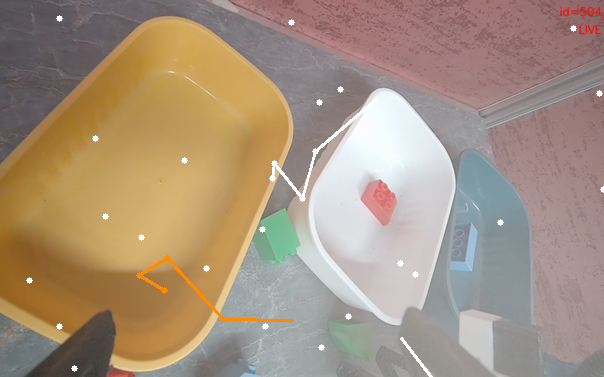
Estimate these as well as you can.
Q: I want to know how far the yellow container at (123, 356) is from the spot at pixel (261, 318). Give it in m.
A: Around 0.141 m
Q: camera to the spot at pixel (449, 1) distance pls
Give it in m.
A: Around 0.414 m
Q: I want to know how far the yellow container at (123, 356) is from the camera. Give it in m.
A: Around 0.171 m
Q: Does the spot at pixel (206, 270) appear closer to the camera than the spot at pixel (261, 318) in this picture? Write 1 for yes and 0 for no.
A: 1
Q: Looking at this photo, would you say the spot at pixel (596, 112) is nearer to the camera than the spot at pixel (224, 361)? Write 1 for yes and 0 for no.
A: 0
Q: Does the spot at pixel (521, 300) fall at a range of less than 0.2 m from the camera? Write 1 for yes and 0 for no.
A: 0
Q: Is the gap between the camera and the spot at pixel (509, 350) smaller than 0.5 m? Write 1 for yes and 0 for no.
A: 1
